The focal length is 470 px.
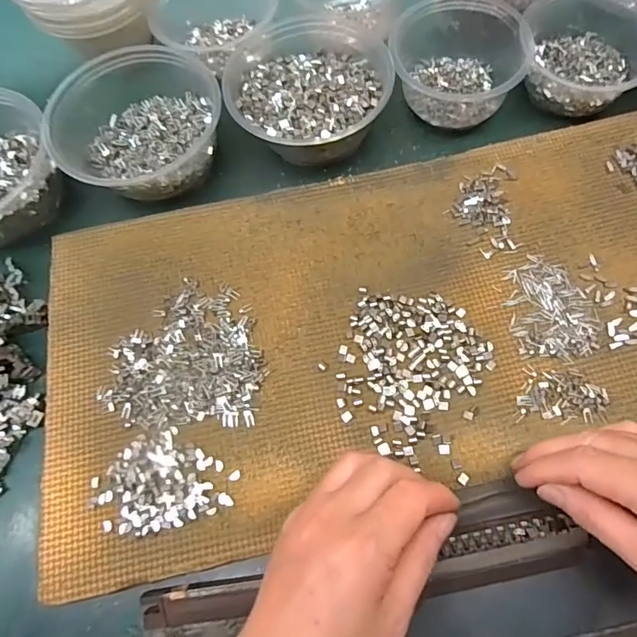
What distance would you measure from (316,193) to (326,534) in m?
0.262

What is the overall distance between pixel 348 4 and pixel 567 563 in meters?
0.517

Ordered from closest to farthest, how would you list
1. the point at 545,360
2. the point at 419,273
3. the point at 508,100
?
the point at 545,360, the point at 419,273, the point at 508,100

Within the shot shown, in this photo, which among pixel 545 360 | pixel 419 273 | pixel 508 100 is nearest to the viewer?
pixel 545 360

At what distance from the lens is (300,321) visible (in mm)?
352

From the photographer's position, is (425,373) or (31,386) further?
(31,386)

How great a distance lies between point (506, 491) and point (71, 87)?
0.440 metres

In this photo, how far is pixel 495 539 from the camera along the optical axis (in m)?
0.276

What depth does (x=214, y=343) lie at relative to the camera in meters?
0.348

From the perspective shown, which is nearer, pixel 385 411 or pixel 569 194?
pixel 385 411

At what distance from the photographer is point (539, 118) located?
398 millimetres

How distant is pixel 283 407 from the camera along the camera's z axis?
1.088 feet

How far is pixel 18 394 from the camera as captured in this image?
359 mm

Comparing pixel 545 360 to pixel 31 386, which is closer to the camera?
pixel 545 360

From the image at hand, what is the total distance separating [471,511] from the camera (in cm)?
29.1

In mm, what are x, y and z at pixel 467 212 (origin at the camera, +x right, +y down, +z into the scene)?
(121, -86, 362)

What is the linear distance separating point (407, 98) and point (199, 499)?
0.360 meters

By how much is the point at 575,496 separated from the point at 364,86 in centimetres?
32.9

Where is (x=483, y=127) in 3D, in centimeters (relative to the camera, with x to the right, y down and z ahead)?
(14.8, -17.2, 39.9)

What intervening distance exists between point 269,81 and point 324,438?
0.954ft

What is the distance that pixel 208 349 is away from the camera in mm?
347

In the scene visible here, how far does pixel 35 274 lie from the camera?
0.404 m

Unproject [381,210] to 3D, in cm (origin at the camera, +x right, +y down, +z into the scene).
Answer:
(5.4, -9.1, 38.0)
